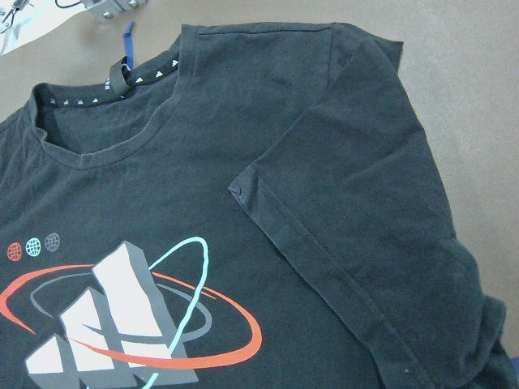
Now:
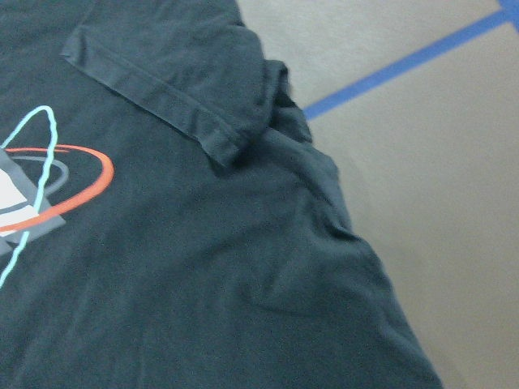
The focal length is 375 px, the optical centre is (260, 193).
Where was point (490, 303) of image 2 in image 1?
out of view
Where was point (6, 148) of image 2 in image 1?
[153, 271]
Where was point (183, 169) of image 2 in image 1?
[343, 376]
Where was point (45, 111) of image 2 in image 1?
[200, 244]
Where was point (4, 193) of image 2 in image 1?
[142, 319]
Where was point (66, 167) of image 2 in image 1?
[211, 317]
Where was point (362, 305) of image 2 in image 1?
out of view
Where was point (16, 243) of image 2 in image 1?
[143, 381]
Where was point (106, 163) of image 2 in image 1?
[255, 330]
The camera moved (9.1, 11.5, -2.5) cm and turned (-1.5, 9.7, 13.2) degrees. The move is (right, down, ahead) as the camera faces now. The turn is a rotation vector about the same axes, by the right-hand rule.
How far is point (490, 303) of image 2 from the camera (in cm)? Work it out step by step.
In image 1: out of view, so can't triangulate
Estimated depth ~ 21.1 cm
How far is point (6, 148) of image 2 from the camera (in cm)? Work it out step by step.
In image 1: (153, 271)
Lens distortion: small
Without the rotation = (153, 271) rotated by (1.5, -9.7, -13.2) degrees = (103, 296)
Parallax in y = 296 - 148 = 148 px
Pixels from centre = 296 - 193 = 103 px
Depth = (focal length * move down - pixels from centre * move ahead) / parallax = (375 * 11.5 - 103 * (-2.5)) / 148 = (4312.5 - (-257.5)) / 148 = 4570 / 148 = 30.9 cm
